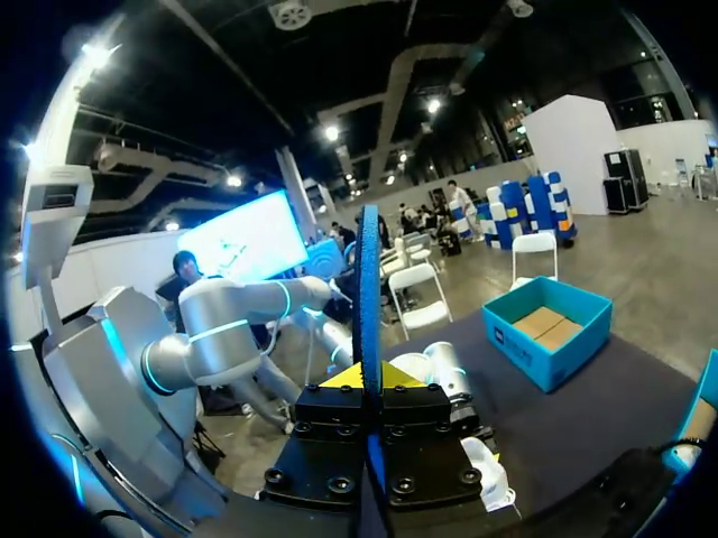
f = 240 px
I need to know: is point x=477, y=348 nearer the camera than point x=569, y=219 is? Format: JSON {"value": true}
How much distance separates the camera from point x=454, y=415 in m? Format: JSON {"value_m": 0.39}
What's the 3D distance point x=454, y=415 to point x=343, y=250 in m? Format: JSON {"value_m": 3.24}
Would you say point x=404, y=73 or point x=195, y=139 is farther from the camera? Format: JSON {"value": "point x=404, y=73"}
